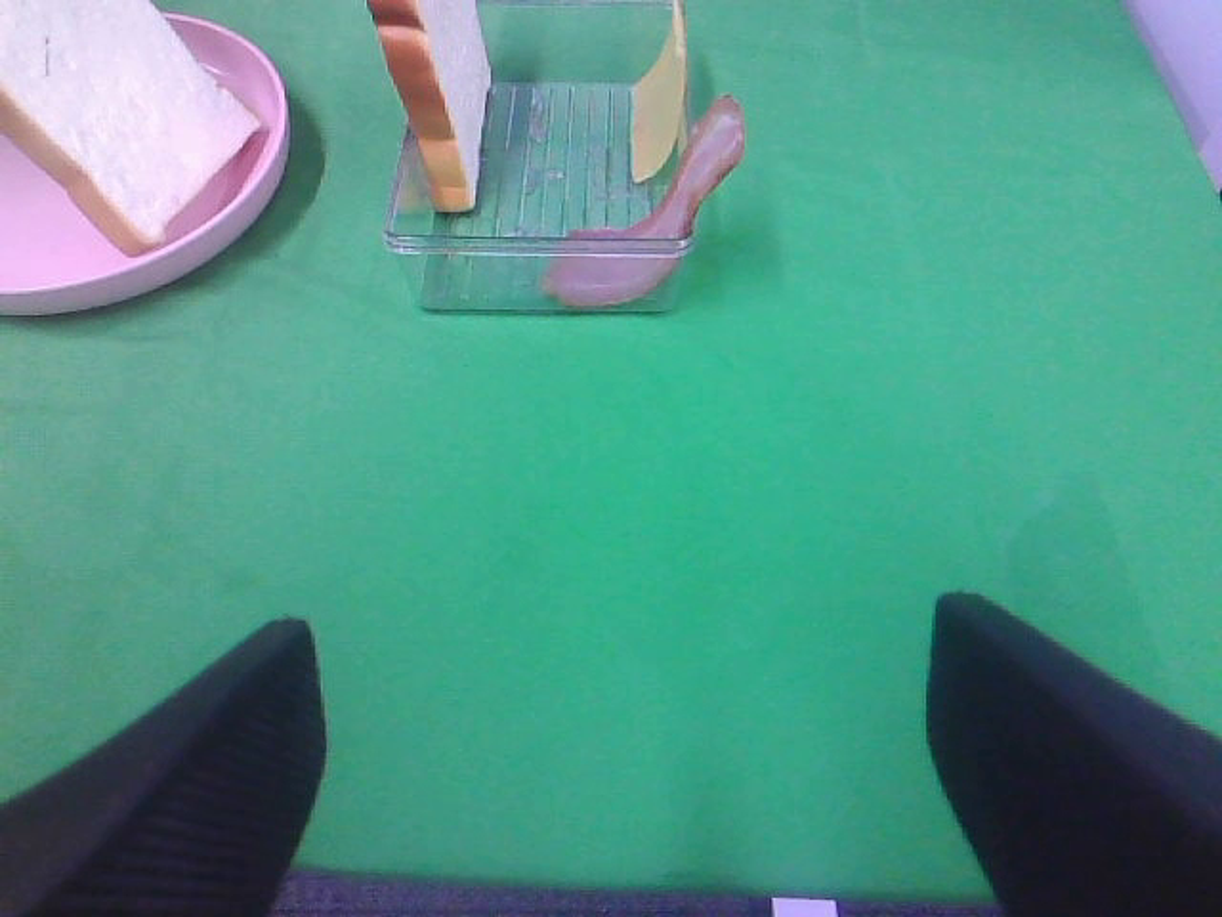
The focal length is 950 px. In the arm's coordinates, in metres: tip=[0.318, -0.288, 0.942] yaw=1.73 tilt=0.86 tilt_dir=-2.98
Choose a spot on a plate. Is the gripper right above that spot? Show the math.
Plate: pixel (260, 163)
Spot straight below the gripper: (601, 839)
Offset right in the image ≈ -0.169 m
Offset up in the image ≈ 0.316 m
Image right, in the arm's axes = (cos(yaw), sin(yaw)) = (cos(1.73), sin(1.73)) = (-0.159, 0.987)
Image up, in the arm's axes = (-sin(yaw), cos(yaw)) = (-0.987, -0.159)
Move = offset right × image right + offset up × image up = -0.169 × (-0.159, 0.987) + 0.316 × (-0.987, -0.159) = (-0.285, -0.217) m
New position = tip + move = (0.318, -0.288) + (-0.285, -0.217) = (0.033, -0.505) m
Length of the move = √((-0.285)² + (-0.217)²) = 0.358 m
Lined up (within 0.02 m)? 0.358 ≥ 0.02, so no
